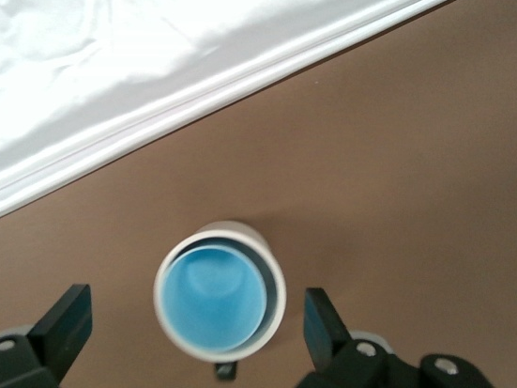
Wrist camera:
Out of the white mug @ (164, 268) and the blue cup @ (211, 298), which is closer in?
white mug
